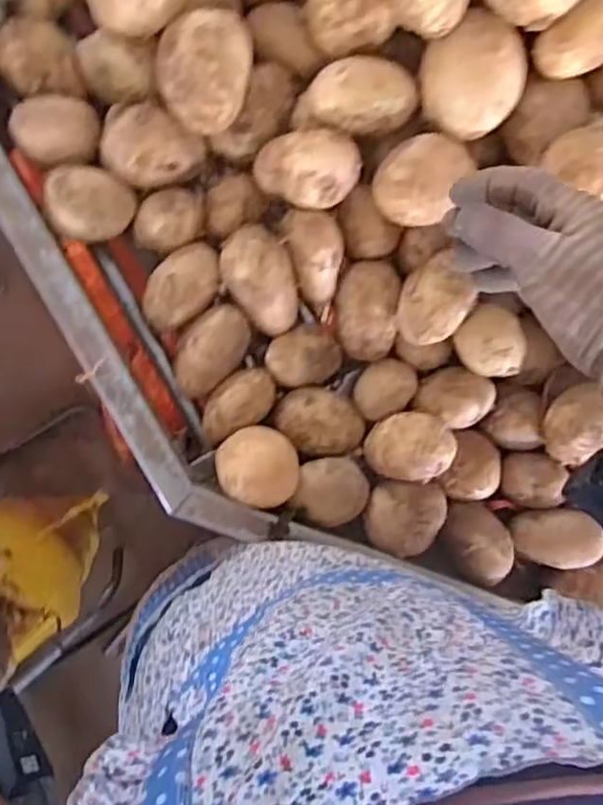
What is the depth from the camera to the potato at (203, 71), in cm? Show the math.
Edge pixels: (203, 7), (203, 136)
Physical span parallel to the image plane ≈ 9.2 cm
Span in pixels = 136 − 7 = 129 px
Focal length ≈ 700 px
Depth = focal length × physical span ÷ span in pixels = 700 × 9.2 ÷ 129 = 49.9 cm
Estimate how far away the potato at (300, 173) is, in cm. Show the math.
Edge pixels: (252, 167), (362, 167)
Physical span parallel to the image plane ≈ 8.0 cm
Span in pixels = 362 − 252 = 110 px
Depth = focal length × physical span ÷ span in pixels = 700 × 8.0 ÷ 110 = 50.9 cm
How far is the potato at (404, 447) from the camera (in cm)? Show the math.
Edge pixels: (363, 447), (457, 447)
Physical span parallel to the image plane ≈ 7.3 cm
Span in pixels = 457 − 363 = 94 px
Depth = focal length × physical span ÷ span in pixels = 700 × 7.3 ÷ 94 = 54.4 cm
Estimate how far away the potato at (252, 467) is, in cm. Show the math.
Edge pixels: (214, 466), (299, 466)
Physical span parallel to the image plane ≈ 6.5 cm
Span in pixels = 299 − 214 = 85 px
Depth = focal length × physical span ÷ span in pixels = 700 × 6.5 ÷ 85 = 53.5 cm
